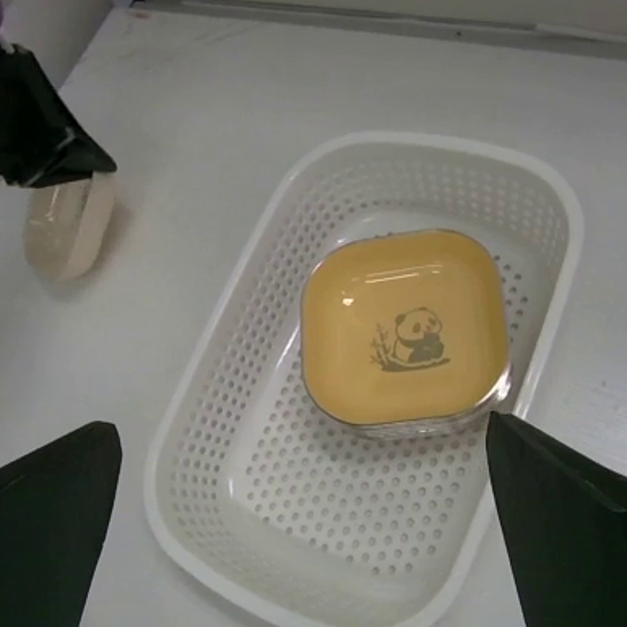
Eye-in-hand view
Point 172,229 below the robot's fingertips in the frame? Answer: No.
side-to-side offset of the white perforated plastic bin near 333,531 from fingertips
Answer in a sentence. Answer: The lateral shift required before the jaws line up with the white perforated plastic bin near 333,531 is 0.013 meters right.
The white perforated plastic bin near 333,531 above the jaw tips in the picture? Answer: No.
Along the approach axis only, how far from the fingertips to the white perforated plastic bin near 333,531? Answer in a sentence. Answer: Counting only the direction the gripper points, the white perforated plastic bin near 333,531 is ahead of the jaw tips by 0.123 meters.
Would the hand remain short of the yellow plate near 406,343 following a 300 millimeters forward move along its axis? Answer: no
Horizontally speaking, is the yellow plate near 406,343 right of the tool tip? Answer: yes
